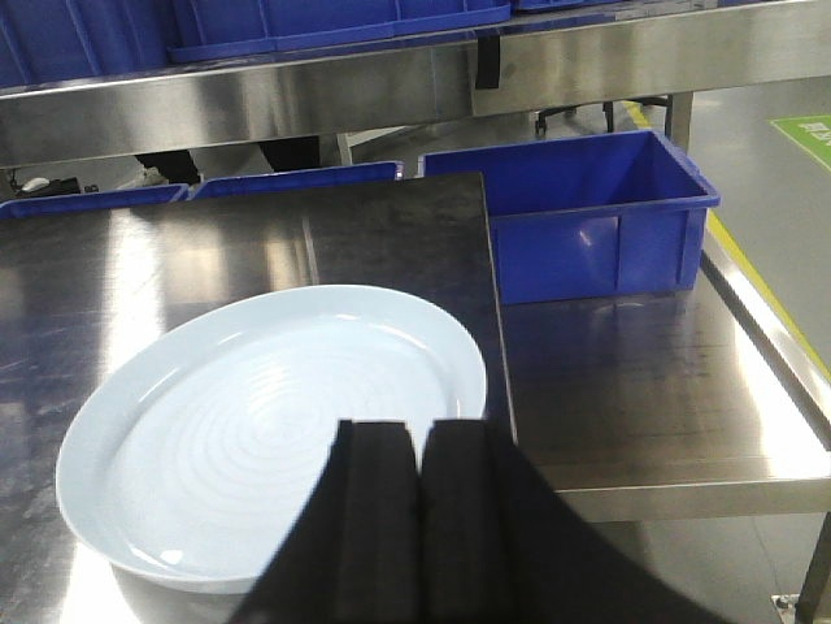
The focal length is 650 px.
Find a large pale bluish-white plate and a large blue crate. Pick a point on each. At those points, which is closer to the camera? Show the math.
Large pale bluish-white plate: at (191, 460), depth ~ 29.2 cm
Large blue crate: at (599, 215), depth ~ 103.4 cm
Compare the depths: 29.2 < 103.4
Closer: large pale bluish-white plate
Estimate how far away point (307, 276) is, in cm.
43.3
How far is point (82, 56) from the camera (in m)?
0.60
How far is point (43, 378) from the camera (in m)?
0.36
